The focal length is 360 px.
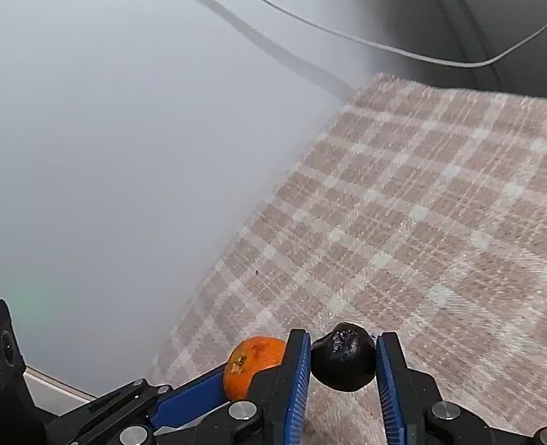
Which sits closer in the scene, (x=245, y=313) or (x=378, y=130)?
(x=245, y=313)

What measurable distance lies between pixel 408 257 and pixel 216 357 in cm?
16.3

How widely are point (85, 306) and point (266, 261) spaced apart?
7.27 inches

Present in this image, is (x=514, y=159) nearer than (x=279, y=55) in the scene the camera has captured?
Yes

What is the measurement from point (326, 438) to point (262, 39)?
1.030ft

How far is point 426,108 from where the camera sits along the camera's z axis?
270 millimetres

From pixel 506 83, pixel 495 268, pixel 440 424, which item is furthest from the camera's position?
pixel 506 83

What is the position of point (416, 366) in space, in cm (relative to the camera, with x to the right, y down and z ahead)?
(6.9, 7.1, 15.7)

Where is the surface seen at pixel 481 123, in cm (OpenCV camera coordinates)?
(14.5, -7.5, 22.0)

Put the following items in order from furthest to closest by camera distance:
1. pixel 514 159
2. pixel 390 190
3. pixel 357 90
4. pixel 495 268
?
pixel 357 90 > pixel 390 190 > pixel 514 159 > pixel 495 268

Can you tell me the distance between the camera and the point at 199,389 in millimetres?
162

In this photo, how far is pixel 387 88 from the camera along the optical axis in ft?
1.045

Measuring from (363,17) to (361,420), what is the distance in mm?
365

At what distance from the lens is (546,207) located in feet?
0.500

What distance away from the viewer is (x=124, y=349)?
1.106 feet

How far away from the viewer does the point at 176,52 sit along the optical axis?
27.3 cm

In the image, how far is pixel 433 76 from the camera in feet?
1.273

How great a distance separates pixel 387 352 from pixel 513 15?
0.392 metres

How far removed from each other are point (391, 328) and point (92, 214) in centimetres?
25.5

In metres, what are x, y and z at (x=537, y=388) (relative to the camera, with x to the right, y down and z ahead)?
(0.110, 0.071, 0.110)

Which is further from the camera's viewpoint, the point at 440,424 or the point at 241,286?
the point at 241,286

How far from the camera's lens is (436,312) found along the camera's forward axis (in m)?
0.168

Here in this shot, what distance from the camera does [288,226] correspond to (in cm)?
29.8
